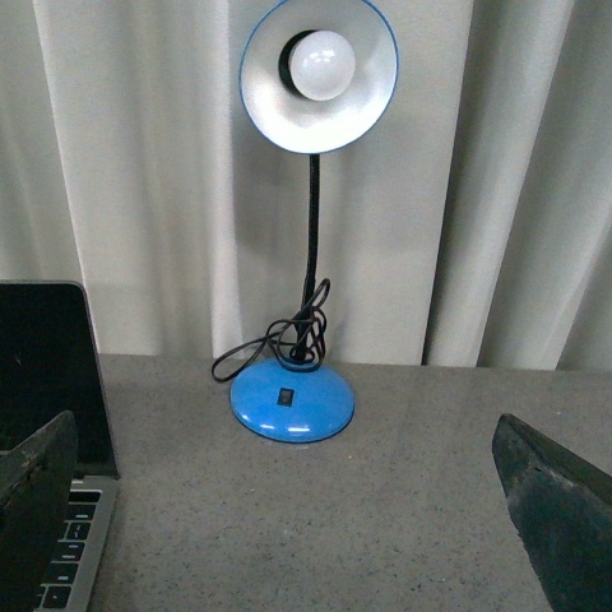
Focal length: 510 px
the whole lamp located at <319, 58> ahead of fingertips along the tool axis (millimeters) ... 332
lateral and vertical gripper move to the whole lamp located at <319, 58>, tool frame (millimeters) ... 52 right; 46 up
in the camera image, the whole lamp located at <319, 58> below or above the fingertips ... above
